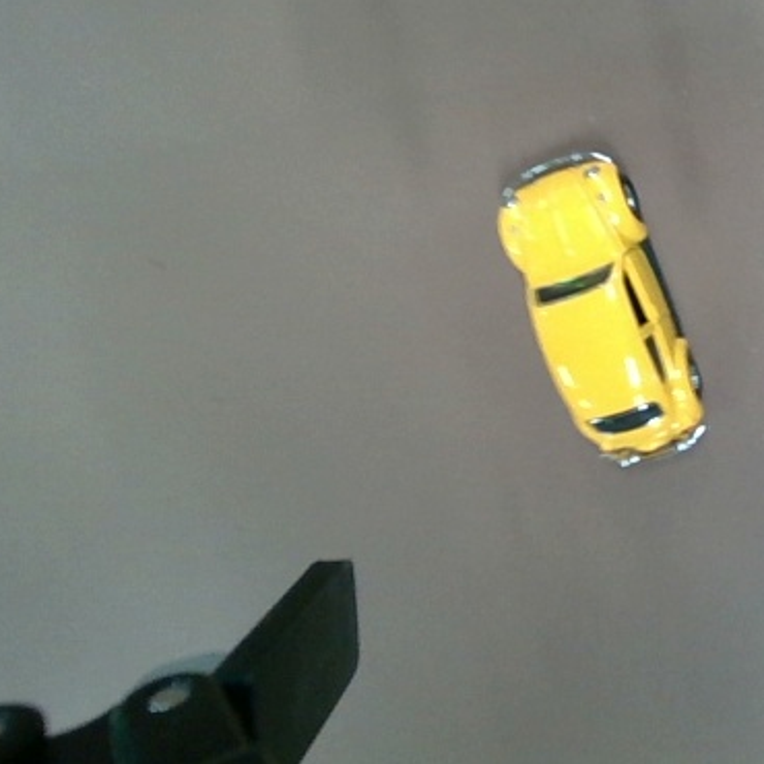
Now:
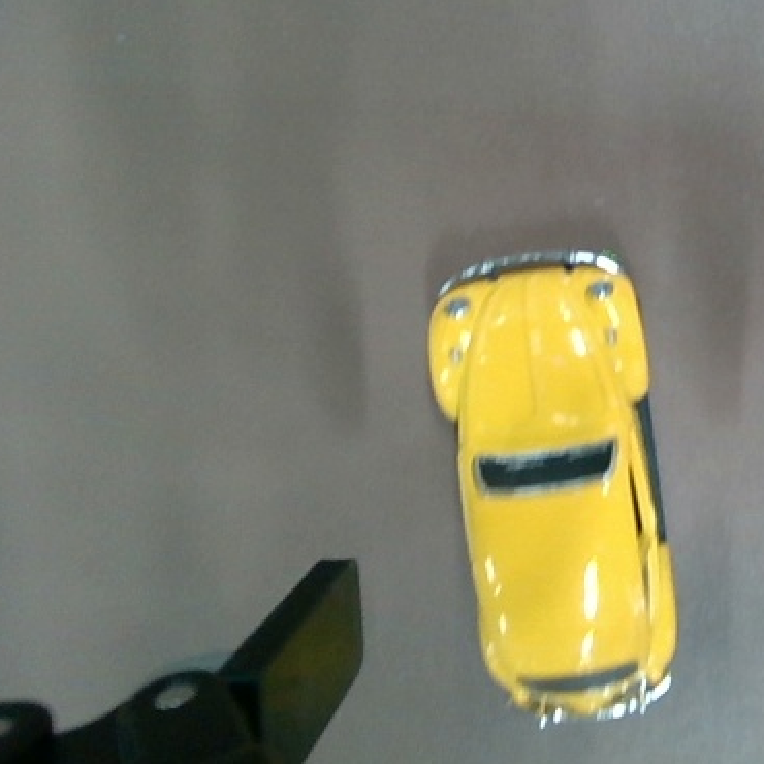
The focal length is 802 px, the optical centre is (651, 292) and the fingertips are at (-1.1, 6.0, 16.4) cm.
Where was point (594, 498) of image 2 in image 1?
[604, 299]
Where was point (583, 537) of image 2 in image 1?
[602, 324]
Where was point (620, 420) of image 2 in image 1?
[617, 252]
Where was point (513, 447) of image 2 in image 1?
[555, 278]
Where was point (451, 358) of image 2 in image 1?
[514, 232]
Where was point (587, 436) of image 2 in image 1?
[595, 265]
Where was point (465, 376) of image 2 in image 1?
[524, 243]
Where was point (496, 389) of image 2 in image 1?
[542, 248]
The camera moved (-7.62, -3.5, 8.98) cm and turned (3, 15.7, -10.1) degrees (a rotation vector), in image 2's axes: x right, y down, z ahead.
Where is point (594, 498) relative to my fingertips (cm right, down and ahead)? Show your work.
In image 1: (604, 299)
Lens distortion: small
Corrected for the turn = (604, 299) rotated by (-3, -15.7, 10.1) degrees = (370, 314)
Shift in x = 370 − 594 = -224 px
Pixels from centre = 370 − 651 = -281 px
Depth = (focal length × move right − pixels from centre × move ahead) ÷ shift = (802 × (-7.62) − (-281) × 8.98) ÷ (-224) = (-6111.24 − (-2523.38)) ÷ (-224) = -3587.86 ÷ (-224) = 16.0 cm
Right of the camera = (x − centre x) × depth ÷ focal length = (594 − 651) × 16.0 ÷ 802 = -1.1 cm
Down from the camera = (y − centre y) × depth ÷ focal length = (498 − 292) × 16.0 ÷ 802 = 4.1 cm
Offset = (right, down, depth) − fingertips = (-1.1, 4.1, 16.0) − (-1.1, 6.0, 16.4) = (0.0, -1.9, -0.4) cm
Would closing now pinch that exact spot? no
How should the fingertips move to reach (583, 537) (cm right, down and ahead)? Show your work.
In image 1: (602, 324)
Lens distortion: small
Corrected for the turn = (602, 324) rotated by (-3, -15.7, 10.1) degrees = (363, 339)
Shift in x = 363 − 583 = -220 px
Pixels from centre = 363 − 651 = -288 px
Depth = (focal length × move right − pixels from centre × move ahead) ÷ shift = (802 × (-7.62) − (-288) × 8.98) ÷ (-220) = (-6111.24 − (-2586.24)) ÷ (-220) = -3525 ÷ (-220) = 16.0 cm
Right of the camera = (x − centre x) × depth ÷ focal length = (583 − 651) × 16.0 ÷ 802 = -1.4 cm
Down from the camera = (y − centre y) × depth ÷ focal length = (537 − 292) × 16.0 ÷ 802 = 4.9 cm
Offset = (right, down, depth) − fingertips = (-1.4, 4.9, 16.0) − (-1.1, 6.0, 16.4) = (-0.3, -1.1, -0.4) cm
Would closing now pinch that exact spot? maybe
